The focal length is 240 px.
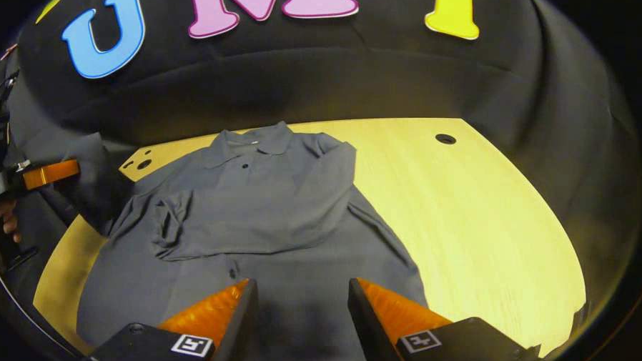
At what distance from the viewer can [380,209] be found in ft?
1.082

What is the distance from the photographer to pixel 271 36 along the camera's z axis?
0.406 m

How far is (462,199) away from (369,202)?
160 mm

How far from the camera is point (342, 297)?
0.730ft

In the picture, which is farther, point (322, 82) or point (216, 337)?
point (322, 82)

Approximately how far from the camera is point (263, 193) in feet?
1.259

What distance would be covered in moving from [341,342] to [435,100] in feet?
2.213

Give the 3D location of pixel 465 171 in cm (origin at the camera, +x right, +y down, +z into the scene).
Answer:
(28.3, -2.0, 38.2)

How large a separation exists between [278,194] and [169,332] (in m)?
0.318

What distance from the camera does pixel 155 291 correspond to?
0.219m

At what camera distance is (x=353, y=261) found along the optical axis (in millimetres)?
260

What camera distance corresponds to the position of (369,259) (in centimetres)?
26.0

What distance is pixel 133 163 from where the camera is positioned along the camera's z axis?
0.566 meters

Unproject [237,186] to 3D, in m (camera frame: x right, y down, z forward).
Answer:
(-0.156, 0.013, 0.411)

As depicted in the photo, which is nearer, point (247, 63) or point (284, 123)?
point (247, 63)

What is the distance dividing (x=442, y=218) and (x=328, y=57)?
1.477 ft

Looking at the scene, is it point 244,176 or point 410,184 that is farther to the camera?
point 244,176

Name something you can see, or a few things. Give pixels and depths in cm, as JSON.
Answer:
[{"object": "black cloth wall", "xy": [337, 73], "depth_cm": 50.7}, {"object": "grey collared shirt", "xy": [265, 223], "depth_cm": 30.3}, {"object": "pale wooden table", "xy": [480, 209], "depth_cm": 30.0}]
